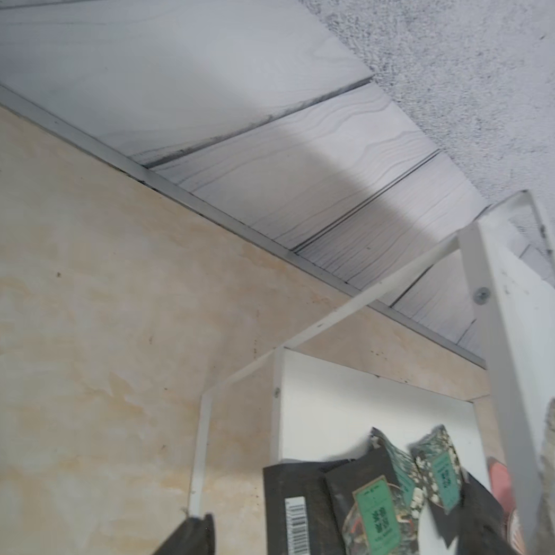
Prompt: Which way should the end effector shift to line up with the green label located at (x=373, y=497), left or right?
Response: right

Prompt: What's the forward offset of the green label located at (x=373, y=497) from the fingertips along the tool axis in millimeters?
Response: roughly 130 mm

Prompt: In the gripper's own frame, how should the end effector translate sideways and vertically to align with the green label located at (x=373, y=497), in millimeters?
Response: right by 38 mm and down by 150 mm

